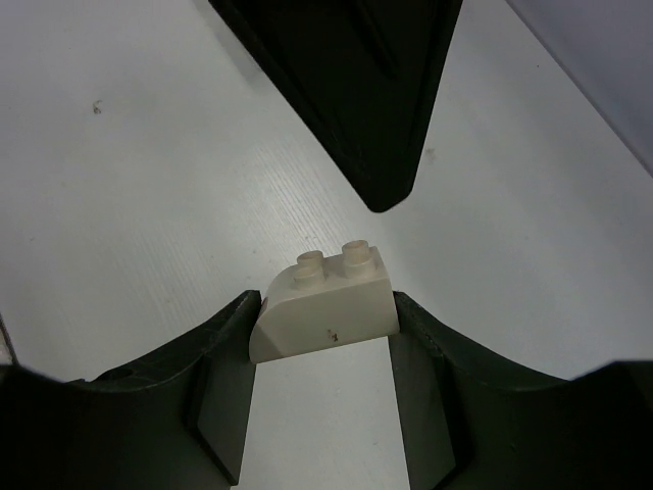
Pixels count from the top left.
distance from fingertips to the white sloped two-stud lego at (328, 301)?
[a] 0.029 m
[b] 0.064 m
[a]
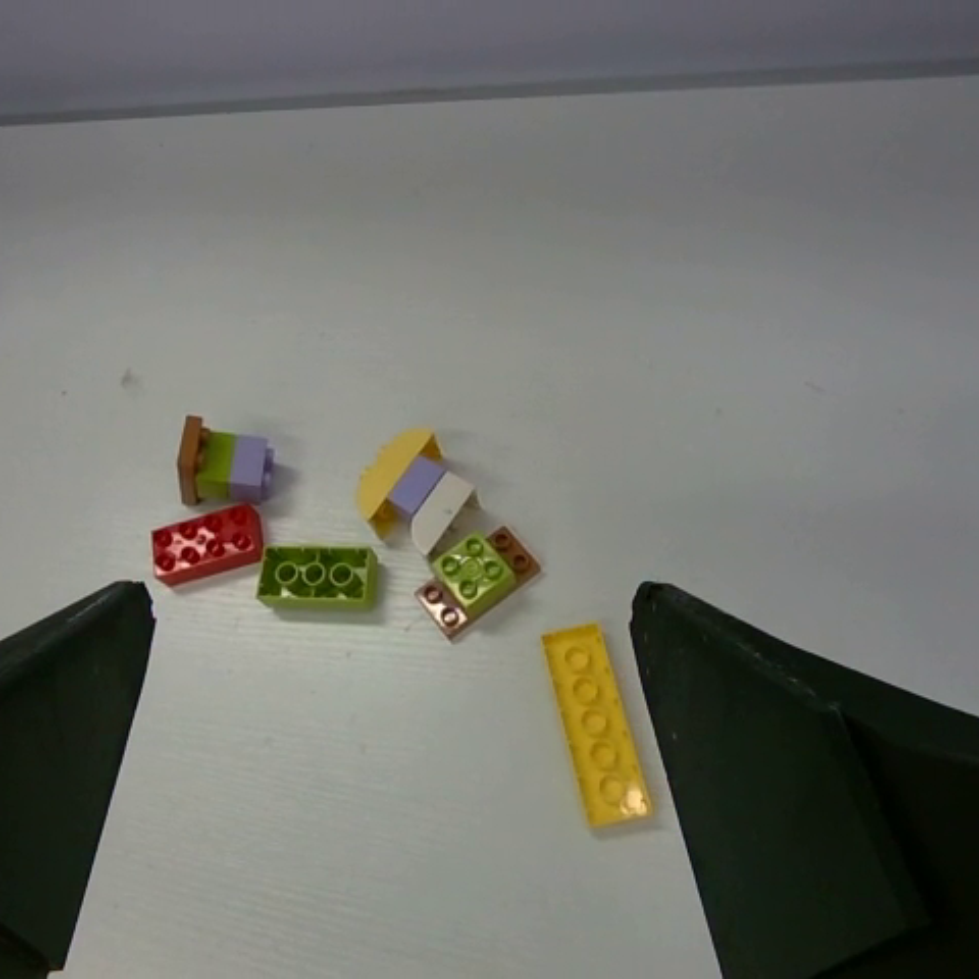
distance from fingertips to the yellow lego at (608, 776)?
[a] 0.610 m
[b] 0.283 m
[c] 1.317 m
[b]
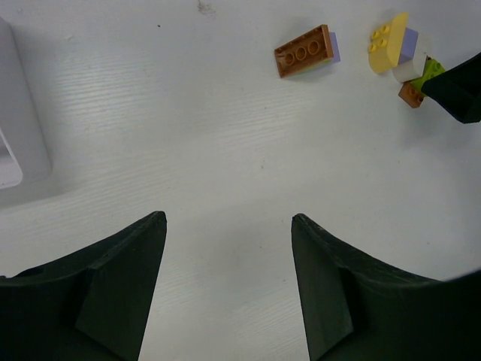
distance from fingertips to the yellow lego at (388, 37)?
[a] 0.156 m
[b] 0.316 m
[b]
